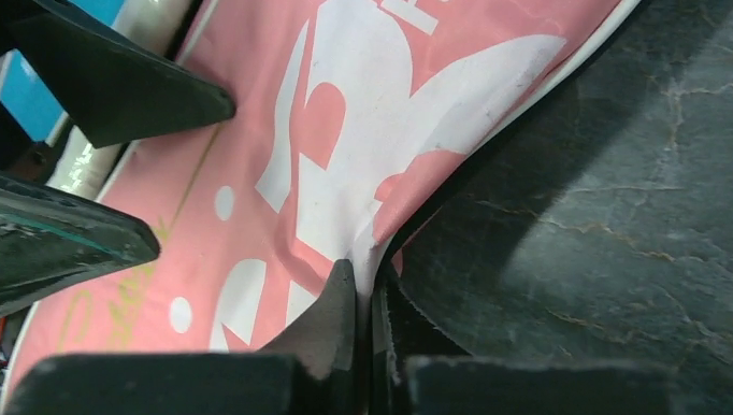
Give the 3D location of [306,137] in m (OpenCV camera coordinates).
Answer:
(-0.020, -0.024, 0.160)

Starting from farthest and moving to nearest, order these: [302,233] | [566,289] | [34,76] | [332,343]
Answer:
[34,76]
[302,233]
[566,289]
[332,343]

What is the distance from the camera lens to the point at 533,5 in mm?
115

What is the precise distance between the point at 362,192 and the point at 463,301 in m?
0.049

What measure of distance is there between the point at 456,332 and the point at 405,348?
79 mm

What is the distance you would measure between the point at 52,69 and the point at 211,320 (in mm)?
127

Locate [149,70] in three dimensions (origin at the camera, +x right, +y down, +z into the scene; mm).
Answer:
(-91, -57, 196)

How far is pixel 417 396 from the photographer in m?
0.032

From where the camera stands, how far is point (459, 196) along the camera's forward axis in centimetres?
15.2

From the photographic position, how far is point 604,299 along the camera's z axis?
126mm

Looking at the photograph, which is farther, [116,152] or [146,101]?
[116,152]

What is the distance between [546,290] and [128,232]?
0.399 ft

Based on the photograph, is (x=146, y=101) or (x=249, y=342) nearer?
(x=249, y=342)

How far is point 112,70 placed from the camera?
197 mm

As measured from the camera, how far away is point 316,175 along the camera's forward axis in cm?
15.6

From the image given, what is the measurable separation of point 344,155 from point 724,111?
4.01 inches

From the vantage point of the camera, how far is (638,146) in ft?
0.402

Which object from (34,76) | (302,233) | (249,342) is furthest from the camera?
(34,76)

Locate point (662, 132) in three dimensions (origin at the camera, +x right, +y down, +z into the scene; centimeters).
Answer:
(7.7, -1.9, 12.0)

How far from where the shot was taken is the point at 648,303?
120mm

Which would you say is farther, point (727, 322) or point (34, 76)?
point (34, 76)

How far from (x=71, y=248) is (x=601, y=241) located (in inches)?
5.89

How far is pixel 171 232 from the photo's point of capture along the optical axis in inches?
8.82
